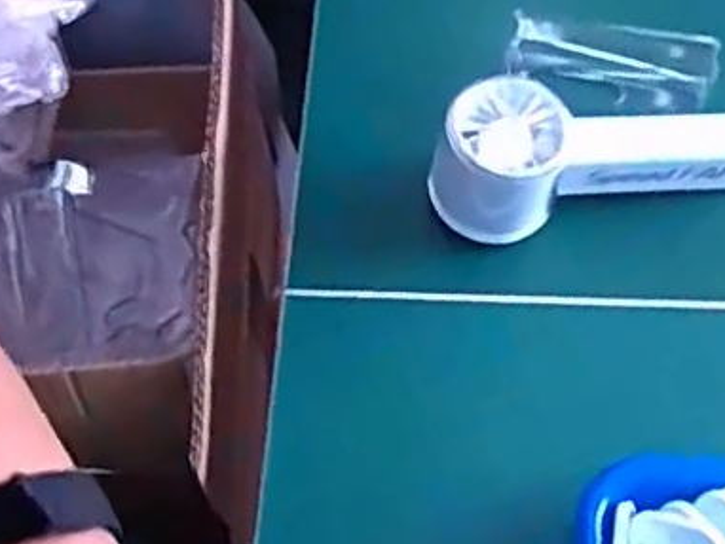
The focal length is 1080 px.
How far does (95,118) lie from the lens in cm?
78.7

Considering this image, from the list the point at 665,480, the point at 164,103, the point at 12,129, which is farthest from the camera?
the point at 164,103

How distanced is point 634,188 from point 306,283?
0.161 m

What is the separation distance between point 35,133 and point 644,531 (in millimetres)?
428

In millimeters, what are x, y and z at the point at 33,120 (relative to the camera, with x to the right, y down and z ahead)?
(-193, -89, 651)

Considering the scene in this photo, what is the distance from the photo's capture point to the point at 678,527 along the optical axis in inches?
16.31

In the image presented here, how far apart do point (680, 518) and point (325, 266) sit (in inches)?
8.08

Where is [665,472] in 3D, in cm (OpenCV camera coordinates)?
(12.0, 8.0, 42.2)

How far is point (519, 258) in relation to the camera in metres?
0.518

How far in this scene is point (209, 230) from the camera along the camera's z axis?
0.528m

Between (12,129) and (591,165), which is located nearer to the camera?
(591,165)

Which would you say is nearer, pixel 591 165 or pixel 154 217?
pixel 591 165

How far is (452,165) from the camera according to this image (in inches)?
20.18

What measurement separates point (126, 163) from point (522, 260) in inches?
15.28

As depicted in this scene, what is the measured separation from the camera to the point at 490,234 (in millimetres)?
504

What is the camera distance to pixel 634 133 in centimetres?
48.4

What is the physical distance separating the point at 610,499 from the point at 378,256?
6.52 inches

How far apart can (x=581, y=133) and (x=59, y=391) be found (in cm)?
26.6

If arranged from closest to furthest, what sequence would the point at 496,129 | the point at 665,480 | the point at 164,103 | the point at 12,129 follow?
the point at 665,480
the point at 496,129
the point at 12,129
the point at 164,103

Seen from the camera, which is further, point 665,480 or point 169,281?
point 169,281

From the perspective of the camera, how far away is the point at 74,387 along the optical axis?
0.508 meters

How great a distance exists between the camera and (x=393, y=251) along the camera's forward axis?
1.709 feet

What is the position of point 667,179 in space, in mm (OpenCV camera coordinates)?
(142, -43, 497)
